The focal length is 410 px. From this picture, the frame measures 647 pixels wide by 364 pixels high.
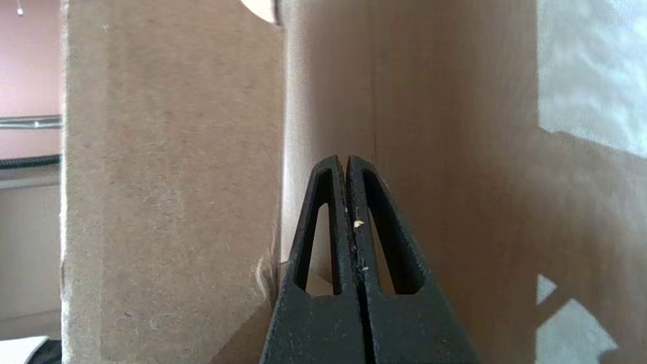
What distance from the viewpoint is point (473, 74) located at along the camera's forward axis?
0.179 metres

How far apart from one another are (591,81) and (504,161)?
0.044 m

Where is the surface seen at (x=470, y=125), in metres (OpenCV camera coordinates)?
(0.064, -0.025, 0.185)

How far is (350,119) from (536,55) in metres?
0.134

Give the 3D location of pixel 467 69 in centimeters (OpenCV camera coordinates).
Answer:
(6.2, -4.9, 18.2)

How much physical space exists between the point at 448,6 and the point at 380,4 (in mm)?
55

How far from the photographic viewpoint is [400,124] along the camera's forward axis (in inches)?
9.03

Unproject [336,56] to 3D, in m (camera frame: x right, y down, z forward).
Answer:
(0.008, -0.085, 0.281)

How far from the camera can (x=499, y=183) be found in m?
0.176

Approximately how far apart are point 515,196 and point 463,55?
0.064 metres

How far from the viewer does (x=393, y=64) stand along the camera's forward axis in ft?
0.753

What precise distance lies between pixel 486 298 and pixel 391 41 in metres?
0.139

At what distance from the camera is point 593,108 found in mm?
140

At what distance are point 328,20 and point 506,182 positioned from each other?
170 millimetres

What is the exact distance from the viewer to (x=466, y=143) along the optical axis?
0.615ft

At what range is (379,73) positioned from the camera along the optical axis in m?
0.241

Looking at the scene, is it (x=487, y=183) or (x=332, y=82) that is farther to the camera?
(x=332, y=82)

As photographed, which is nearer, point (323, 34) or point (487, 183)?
point (487, 183)

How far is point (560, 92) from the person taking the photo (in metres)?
0.148

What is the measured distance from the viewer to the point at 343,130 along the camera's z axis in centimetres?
28.1
